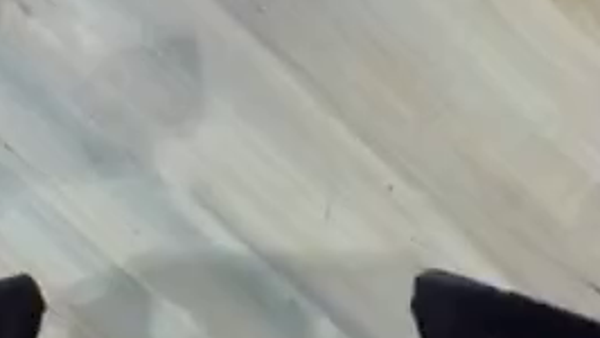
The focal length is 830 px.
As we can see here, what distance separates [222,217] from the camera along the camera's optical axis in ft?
1.515

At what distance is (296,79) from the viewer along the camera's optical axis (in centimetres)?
47.2

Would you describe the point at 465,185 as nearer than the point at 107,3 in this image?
No

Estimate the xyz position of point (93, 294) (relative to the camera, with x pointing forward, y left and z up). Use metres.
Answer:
(0.447, 0.115, -0.069)

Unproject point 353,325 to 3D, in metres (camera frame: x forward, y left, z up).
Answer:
(0.474, -0.030, -0.090)

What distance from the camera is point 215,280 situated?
0.460m

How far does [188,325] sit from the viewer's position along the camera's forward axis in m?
0.456

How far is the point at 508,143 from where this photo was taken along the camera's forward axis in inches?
19.47

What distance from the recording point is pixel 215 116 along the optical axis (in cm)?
46.3

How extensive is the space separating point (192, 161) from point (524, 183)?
7.61 inches

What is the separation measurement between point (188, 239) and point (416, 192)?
0.134m

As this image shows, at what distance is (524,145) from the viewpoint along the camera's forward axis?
49.6 cm

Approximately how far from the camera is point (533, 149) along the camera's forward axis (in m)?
0.497

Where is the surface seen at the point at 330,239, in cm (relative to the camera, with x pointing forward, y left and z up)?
(47.3, -1.7, -4.1)

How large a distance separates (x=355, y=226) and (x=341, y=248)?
0.049ft

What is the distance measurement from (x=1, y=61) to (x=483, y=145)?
27.6 centimetres

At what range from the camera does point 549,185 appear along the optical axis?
0.499m

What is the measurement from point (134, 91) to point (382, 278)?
0.578 feet

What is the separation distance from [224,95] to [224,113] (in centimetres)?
1.0

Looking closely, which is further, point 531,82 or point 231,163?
point 531,82
